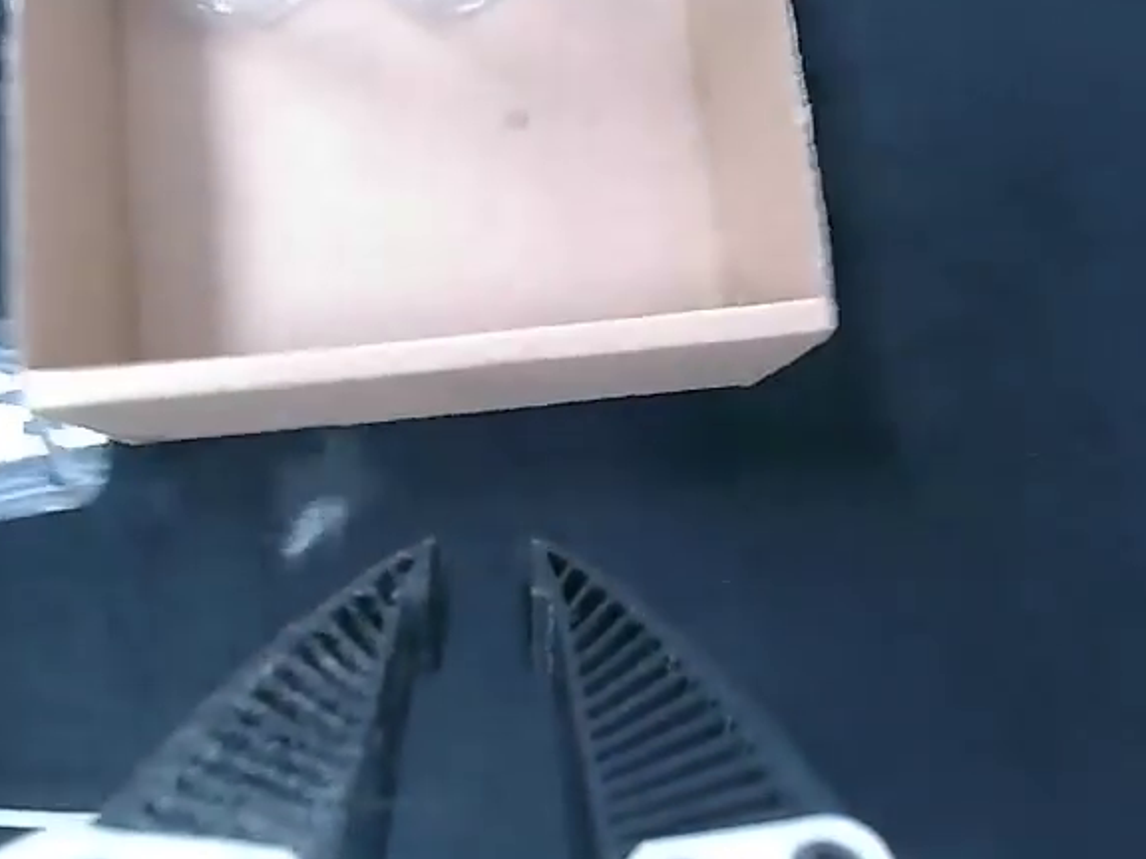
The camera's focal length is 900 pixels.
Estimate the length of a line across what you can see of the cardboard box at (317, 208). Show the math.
Actual span ≈ 15.1 cm
Endpoints: (8, 208), (820, 208)
Span in pixels = 820 - 8 = 812 px
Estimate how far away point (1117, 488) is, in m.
0.224
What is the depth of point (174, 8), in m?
0.224
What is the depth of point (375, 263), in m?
0.221
